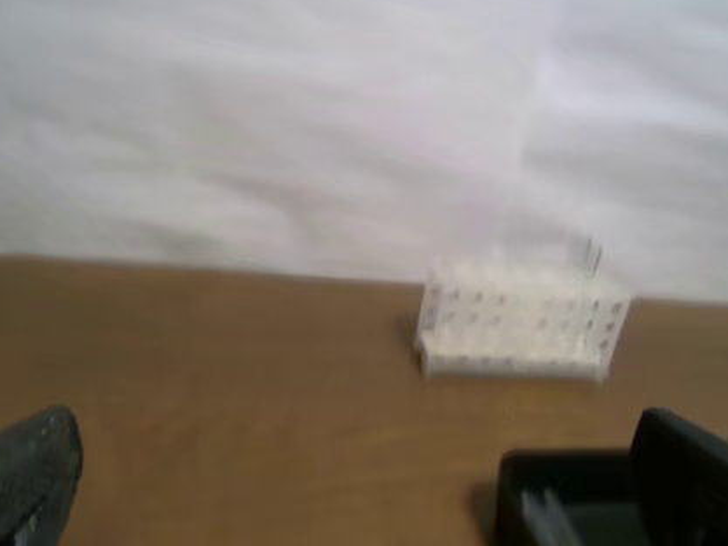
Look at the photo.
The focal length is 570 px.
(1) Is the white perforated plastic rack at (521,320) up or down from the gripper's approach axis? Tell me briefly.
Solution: It's down.
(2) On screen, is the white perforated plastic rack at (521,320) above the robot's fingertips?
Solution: Yes.
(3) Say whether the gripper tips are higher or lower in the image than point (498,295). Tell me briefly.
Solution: In the image, the gripper tips appear lower than point (498,295).
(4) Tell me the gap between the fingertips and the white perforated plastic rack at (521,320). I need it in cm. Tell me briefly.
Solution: 44.3 centimeters from the fingertips.
